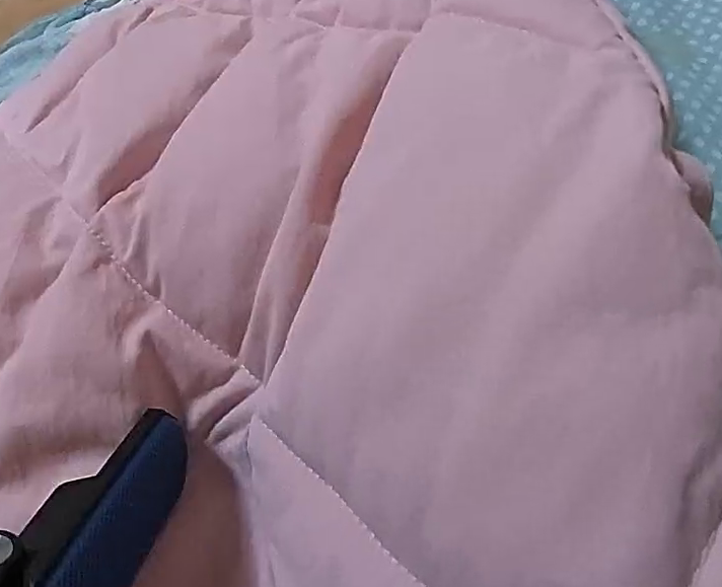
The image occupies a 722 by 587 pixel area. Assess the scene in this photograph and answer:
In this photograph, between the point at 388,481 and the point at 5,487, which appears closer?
the point at 388,481

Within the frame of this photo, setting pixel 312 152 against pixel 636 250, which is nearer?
pixel 636 250

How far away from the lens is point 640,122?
8.7 cm

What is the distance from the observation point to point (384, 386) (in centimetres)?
8.7

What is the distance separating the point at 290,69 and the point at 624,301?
8.6 cm

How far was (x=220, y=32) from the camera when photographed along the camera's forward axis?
0.146m

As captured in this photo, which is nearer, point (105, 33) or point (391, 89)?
point (391, 89)

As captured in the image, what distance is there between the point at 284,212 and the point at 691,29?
0.168 meters

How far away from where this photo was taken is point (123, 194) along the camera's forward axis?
0.131 m

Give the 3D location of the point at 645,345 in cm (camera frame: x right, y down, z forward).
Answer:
(3.7, 0.7, 7.5)

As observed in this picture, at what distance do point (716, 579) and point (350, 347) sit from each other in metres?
0.061

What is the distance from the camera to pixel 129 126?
0.457 ft

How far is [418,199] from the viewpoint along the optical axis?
96 mm

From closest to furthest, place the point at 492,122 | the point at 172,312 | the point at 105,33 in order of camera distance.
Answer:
the point at 492,122 → the point at 172,312 → the point at 105,33

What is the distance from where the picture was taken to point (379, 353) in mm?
89

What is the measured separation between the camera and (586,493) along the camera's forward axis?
71mm

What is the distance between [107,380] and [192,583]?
0.134 ft

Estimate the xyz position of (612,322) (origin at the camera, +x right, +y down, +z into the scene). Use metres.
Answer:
(0.033, 0.004, 0.077)

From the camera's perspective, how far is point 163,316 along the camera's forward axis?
11.8 centimetres

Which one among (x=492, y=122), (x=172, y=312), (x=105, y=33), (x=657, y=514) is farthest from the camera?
(x=105, y=33)

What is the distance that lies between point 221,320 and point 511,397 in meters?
0.059

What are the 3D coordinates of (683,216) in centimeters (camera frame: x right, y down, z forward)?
(4.6, -1.1, 8.0)

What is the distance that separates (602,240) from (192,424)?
0.079 m
